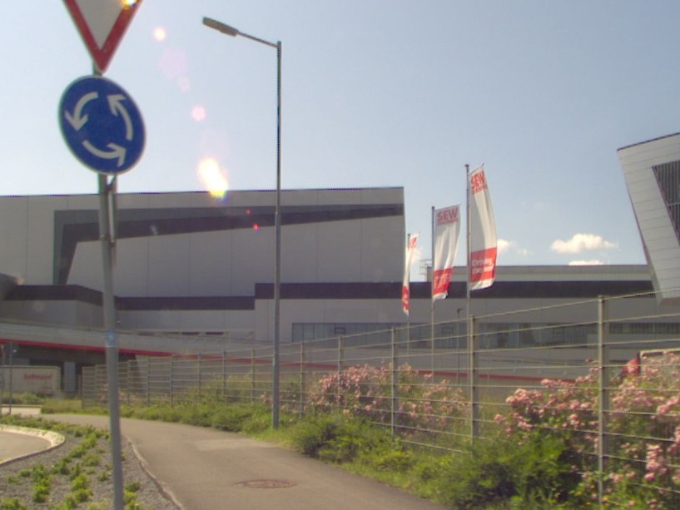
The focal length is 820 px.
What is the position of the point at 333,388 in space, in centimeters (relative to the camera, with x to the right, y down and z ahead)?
(-13, 241, 1513)

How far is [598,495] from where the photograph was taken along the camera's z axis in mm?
7291

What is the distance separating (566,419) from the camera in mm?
8385

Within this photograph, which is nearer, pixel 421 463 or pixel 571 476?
pixel 571 476

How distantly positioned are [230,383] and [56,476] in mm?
11907

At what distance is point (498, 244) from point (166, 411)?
41.0 ft

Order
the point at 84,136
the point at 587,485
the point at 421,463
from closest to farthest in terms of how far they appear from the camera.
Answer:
the point at 84,136
the point at 587,485
the point at 421,463

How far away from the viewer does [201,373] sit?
81.3 ft

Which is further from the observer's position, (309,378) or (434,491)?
(309,378)

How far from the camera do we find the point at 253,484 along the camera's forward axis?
9992 mm

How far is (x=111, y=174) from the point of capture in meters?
5.06

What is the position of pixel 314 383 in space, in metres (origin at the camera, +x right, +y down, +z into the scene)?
(-0.52, 2.49, 16.17)

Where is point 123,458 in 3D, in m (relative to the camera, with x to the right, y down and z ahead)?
(-3.60, 3.22, 13.16)

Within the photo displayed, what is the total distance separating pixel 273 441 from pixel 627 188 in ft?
164

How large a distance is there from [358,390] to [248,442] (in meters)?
3.25

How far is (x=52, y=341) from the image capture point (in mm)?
60905

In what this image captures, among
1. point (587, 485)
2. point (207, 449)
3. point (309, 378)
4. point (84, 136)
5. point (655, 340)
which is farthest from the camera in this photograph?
point (309, 378)

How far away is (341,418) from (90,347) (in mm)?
52879

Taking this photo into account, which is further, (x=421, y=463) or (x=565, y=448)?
(x=421, y=463)

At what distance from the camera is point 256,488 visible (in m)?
9.67

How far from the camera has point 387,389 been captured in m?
13.0

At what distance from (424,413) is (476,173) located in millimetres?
16938

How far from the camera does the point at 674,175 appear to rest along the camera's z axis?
5605 cm
